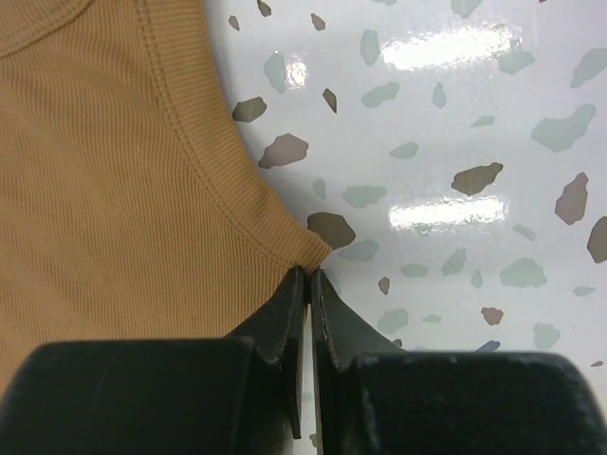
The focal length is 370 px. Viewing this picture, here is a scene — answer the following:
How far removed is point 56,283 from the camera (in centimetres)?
18.0

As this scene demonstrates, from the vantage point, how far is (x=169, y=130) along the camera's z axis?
14.6 cm

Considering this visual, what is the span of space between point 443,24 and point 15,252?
0.689 ft

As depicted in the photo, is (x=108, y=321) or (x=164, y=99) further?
(x=108, y=321)

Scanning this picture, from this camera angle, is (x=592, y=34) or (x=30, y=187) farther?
(x=30, y=187)

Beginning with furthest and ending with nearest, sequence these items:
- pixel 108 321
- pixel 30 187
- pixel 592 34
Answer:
pixel 108 321
pixel 30 187
pixel 592 34

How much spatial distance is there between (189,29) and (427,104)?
3.56 inches

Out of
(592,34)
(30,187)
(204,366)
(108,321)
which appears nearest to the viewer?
(204,366)

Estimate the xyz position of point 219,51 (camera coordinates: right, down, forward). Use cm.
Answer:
(-3.4, -6.7, 13.7)

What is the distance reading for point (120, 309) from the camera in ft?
0.595

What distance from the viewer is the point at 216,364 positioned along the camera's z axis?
0.107 ft

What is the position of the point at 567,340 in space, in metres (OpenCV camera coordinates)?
(0.119, 0.050, 0.171)

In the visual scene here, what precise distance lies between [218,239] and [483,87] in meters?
0.119

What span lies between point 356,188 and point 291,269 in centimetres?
4.2

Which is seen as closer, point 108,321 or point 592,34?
point 592,34

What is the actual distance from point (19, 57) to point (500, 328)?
232mm

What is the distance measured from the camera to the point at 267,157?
0.150 metres

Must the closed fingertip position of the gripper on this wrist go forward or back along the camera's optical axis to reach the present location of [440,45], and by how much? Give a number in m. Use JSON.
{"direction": "back", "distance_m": 0.019}

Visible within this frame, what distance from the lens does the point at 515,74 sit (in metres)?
0.133

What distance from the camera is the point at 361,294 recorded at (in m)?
0.170

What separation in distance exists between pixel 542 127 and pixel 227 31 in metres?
0.122

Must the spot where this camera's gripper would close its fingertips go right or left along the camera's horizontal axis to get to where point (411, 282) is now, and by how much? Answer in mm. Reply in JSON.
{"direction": "right", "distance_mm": 46}

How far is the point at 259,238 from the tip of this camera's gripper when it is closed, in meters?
0.026

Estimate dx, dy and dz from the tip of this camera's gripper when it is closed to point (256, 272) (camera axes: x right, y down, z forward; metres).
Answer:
(-0.022, -0.001, 0.013)

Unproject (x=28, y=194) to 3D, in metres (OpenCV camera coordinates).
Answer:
(-0.126, -0.017, 0.164)

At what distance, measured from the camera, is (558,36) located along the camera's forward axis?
127 mm

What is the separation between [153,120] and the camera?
146mm
